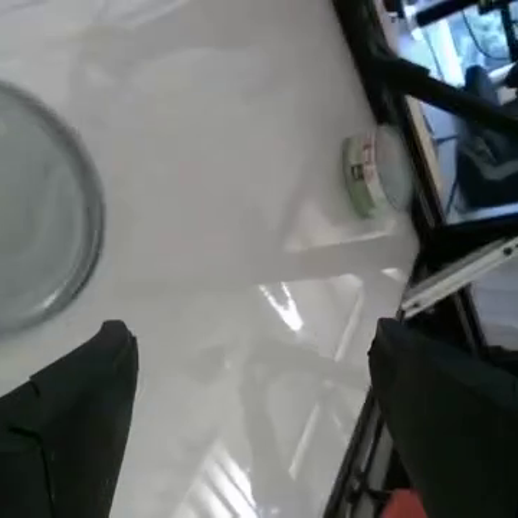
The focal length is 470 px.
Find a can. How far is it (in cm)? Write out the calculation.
Position in the image: (371, 173)
Endpoints: (364, 134), (391, 215)
Size in pixels = √((391 - 364)² + (215 - 134)²) = 85 px
Physical size ≈ 8.4 cm
Depth = focal length × physical size / size in pixels = 470 × 8.4 / 85 = 46.4 cm
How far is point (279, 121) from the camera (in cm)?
37.0
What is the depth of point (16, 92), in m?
0.202
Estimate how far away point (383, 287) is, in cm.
48.6
